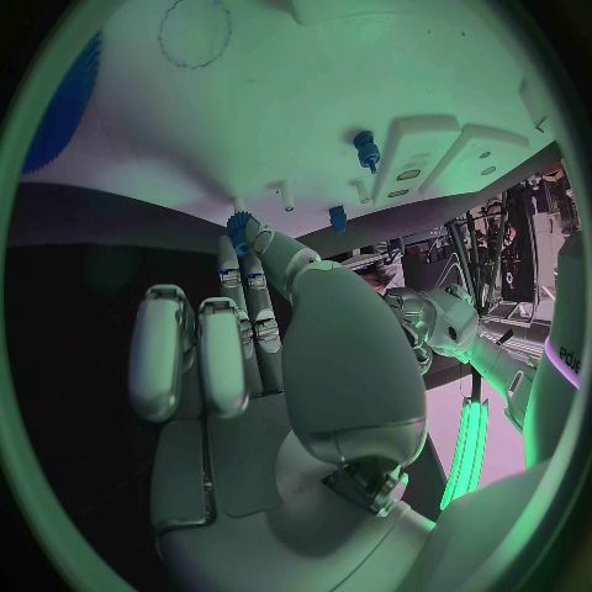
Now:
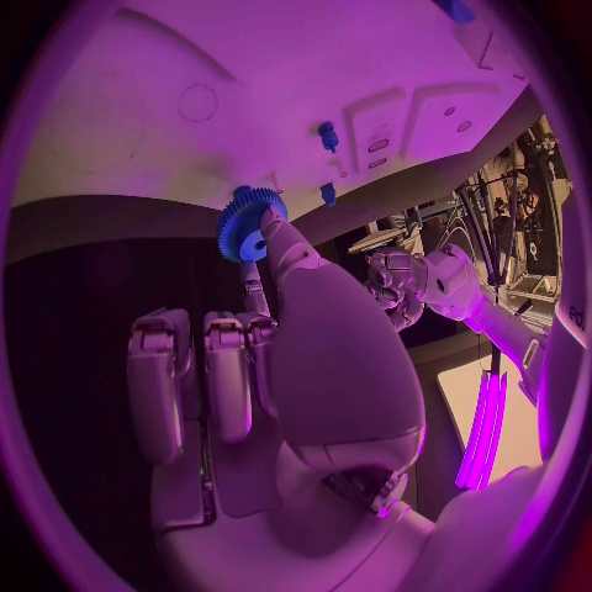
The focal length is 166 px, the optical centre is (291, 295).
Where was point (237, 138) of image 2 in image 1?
[251, 115]
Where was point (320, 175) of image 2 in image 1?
[335, 195]
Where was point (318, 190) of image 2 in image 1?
[327, 212]
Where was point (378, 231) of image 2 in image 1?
[359, 254]
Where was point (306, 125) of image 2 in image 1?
[345, 126]
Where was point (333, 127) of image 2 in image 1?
[374, 140]
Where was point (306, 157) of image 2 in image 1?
[329, 169]
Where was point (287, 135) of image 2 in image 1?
[320, 132]
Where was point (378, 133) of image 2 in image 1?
[415, 162]
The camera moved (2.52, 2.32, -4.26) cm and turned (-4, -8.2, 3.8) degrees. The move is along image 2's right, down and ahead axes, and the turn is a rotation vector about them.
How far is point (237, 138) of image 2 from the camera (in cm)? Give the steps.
Match in image 1: (251, 115)
Lens distortion: too large to triangulate
Depth by eye ≈ 10.0 cm
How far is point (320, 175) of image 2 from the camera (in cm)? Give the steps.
Match in image 1: (335, 195)
Lens distortion: too large to triangulate
Depth by eye ≈ 18.9 cm
